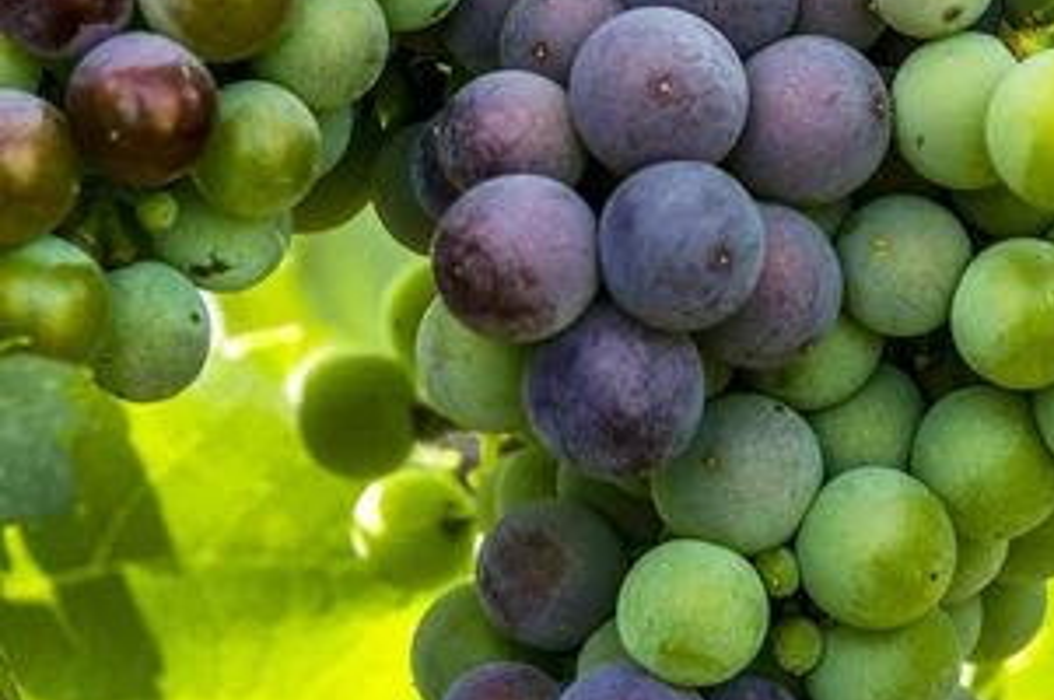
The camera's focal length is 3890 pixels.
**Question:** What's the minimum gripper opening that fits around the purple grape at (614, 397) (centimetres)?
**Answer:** 1.3 cm

